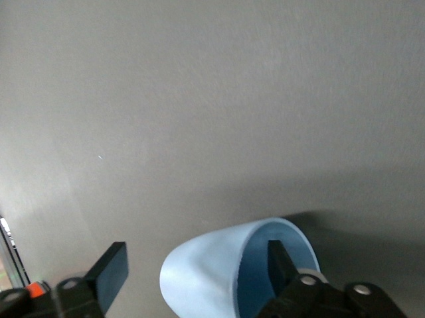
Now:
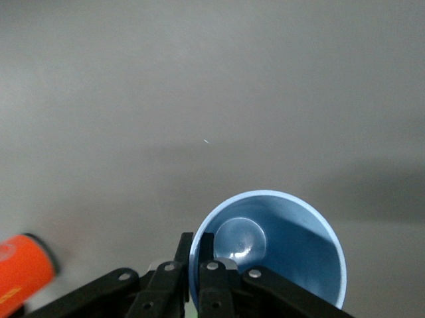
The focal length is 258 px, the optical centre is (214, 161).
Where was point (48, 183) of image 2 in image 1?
[36, 226]
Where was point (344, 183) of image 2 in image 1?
[242, 189]
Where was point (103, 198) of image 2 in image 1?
[64, 239]
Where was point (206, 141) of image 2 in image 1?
[100, 157]
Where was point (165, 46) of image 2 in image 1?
[49, 57]
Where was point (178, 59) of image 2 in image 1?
[59, 66]
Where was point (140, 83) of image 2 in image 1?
[48, 105]
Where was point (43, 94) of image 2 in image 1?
[13, 139]
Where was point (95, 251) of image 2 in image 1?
hidden
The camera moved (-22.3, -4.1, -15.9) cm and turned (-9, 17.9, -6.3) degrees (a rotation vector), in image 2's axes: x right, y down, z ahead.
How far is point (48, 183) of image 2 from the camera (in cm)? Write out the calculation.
In image 1: (36, 226)
Lens distortion: small
Corrected for the turn = (36, 226) rotated by (9, -17.9, 6.3) degrees = (-121, 168)
Parallax in x = -121 − 48 = -169 px
Pixels from centre = -121 − 214 = -335 px
Depth = (focal length × move right − pixels from centre × move ahead) / parallax = (258 × (-22.3) − (-335) × (-15.9)) / (-169) = (-5753.4 − 5326.5) / (-169) = -11079.9 / (-169) = 65.6 cm
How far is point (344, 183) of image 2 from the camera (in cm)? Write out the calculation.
In image 1: (242, 189)
Lens distortion: small
Corrected for the turn = (242, 189) rotated by (9, -17.9, 6.3) degrees = (160, 147)
Parallax in x = 160 − 344 = -184 px
Pixels from centre = 160 − 214 = -54 px
Depth = (focal length × move right − pixels from centre × move ahead) / parallax = (258 × (-22.3) − (-54) × (-15.9)) / (-184) = (-5753.4 − 858.6) / (-184) = -6612 / (-184) = 35.9 cm
